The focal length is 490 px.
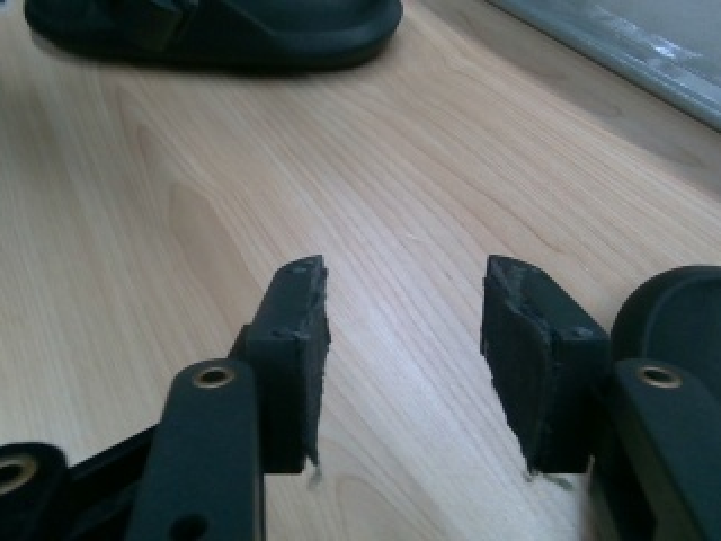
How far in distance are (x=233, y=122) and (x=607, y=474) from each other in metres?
0.267

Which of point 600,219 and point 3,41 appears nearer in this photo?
point 600,219

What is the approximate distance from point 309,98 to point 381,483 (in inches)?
8.66

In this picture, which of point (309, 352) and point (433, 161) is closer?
point (309, 352)

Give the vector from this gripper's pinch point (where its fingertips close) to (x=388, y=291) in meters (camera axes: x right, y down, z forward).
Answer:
(0.002, 0.003, 0.099)

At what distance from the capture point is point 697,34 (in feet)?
0.962

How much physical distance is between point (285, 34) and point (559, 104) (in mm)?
164

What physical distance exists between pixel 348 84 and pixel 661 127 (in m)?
0.176

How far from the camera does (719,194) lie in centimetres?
22.7

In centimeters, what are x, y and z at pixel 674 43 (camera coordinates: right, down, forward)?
(18.8, -13.6, 28.9)

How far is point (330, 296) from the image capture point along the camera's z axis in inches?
8.34

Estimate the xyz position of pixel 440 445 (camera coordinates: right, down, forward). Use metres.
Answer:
(0.028, 0.062, 0.172)

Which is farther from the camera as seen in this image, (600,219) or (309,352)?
(600,219)

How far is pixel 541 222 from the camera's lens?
226 millimetres

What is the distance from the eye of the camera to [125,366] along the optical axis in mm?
201

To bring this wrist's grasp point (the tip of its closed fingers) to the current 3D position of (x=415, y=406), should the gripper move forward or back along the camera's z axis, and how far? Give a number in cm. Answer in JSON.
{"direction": "forward", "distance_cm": 6.9}

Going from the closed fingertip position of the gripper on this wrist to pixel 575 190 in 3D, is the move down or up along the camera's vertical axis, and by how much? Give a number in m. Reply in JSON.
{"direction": "up", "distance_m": 0.045}

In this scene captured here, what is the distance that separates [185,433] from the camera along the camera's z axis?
61 mm

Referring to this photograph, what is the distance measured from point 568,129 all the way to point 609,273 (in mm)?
94

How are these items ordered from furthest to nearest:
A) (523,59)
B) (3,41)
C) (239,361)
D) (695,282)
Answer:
1. (3,41)
2. (523,59)
3. (695,282)
4. (239,361)

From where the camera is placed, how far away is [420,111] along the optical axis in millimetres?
278

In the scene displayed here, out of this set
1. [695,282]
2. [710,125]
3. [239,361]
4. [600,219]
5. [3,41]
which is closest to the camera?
[239,361]

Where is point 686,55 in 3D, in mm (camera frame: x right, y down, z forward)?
(191, -126, 282)

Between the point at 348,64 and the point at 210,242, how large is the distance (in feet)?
0.487

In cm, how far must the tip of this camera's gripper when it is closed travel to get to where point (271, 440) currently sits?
4.7

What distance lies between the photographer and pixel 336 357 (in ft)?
0.641

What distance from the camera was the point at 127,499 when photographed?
0.066m
